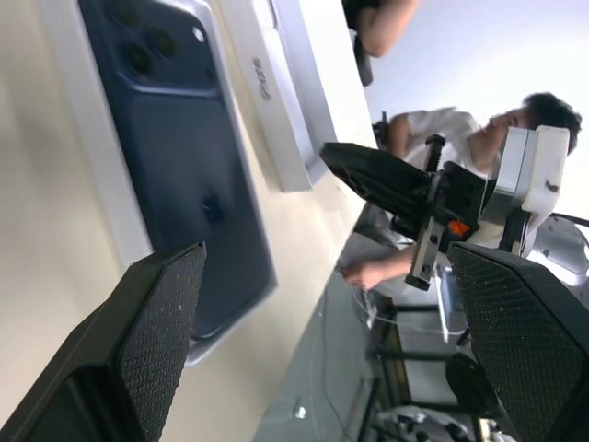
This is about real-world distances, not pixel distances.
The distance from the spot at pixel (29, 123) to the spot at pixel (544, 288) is 15.8 centimetres.
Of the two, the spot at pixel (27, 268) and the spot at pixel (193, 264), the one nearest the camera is the spot at pixel (193, 264).
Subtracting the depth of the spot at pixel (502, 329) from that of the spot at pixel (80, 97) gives 6.2 centimetres.
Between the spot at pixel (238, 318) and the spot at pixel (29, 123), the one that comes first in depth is the spot at pixel (29, 123).
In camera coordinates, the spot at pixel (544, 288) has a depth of 6.9 centimetres.
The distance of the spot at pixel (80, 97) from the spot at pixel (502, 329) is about 15.9 centimetres.
